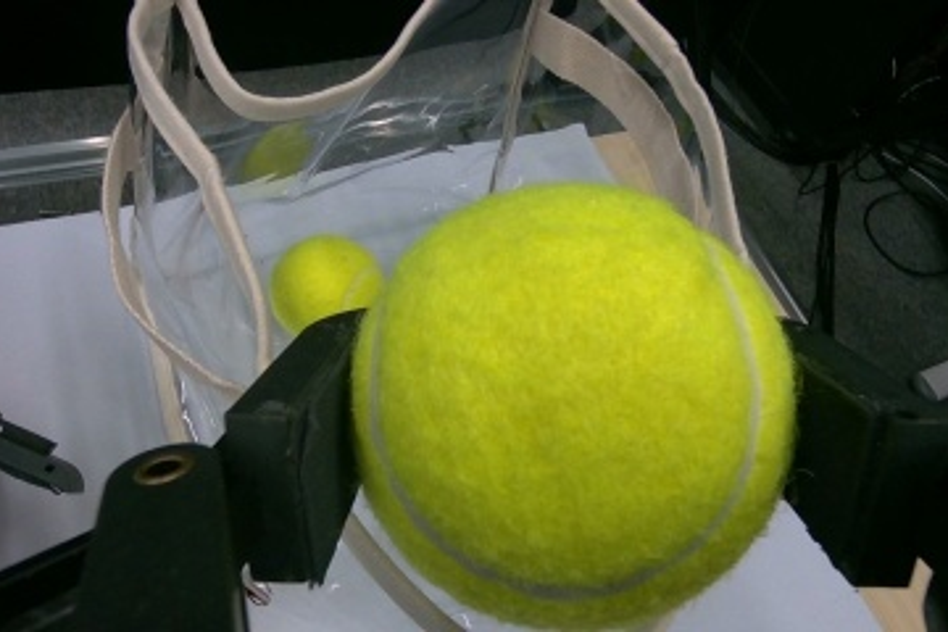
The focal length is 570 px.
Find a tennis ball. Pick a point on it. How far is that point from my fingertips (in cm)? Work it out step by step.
Where the fingertips would meet: pixel (551, 359), depth ≈ 11.2 cm
Tennis ball: pixel (578, 401), depth ≈ 6.9 cm
Forward = object depth - fingertip depth = 6.9 - 11.2 = -4.3 cm
Right of the fingertips ≈ 0.0 cm
Down from the fingertips ≈ 0.2 cm
Distance = sqrt(forward^2 + right^2 + down^2) = sqrt((-4.3)^2 + 0.0^2 + 0.2^2) = 4.3 cm
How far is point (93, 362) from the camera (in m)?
0.333
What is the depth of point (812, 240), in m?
1.418
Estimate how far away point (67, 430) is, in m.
0.313
